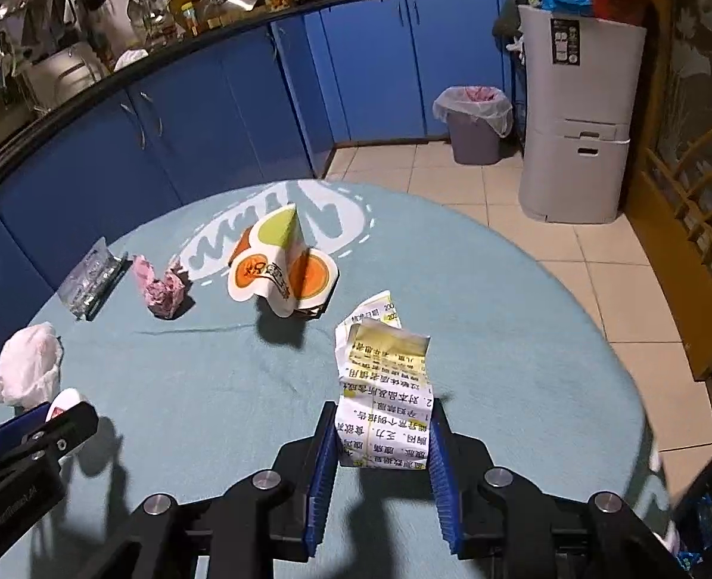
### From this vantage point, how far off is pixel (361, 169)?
62.2 inches, roughly.

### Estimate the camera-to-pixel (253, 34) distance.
Somewhere near 38.3 inches.

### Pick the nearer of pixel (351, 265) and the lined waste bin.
Pixel (351, 265) is nearer the lens.

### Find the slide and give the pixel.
There isn't a slide in this view.

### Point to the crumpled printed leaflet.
(382, 390)

